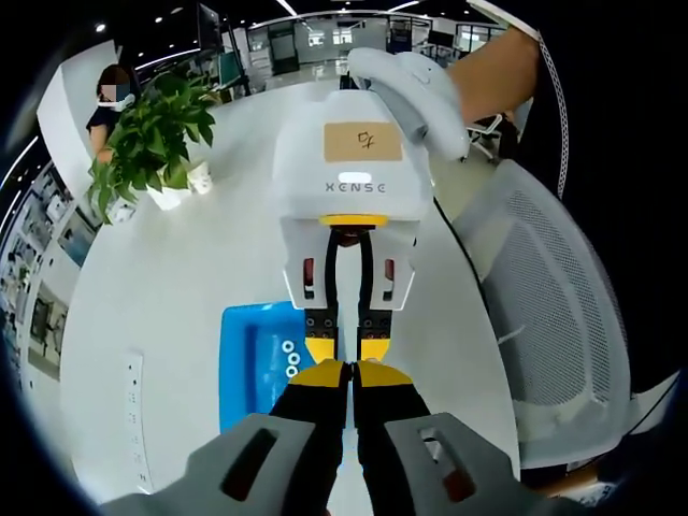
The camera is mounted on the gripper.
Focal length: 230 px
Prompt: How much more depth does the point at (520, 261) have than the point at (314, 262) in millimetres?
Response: 124

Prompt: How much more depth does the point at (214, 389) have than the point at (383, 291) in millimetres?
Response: 84

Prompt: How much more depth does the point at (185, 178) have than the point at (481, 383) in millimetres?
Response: 152

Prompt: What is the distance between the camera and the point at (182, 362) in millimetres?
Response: 248

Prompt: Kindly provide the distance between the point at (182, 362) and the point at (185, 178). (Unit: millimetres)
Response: 367

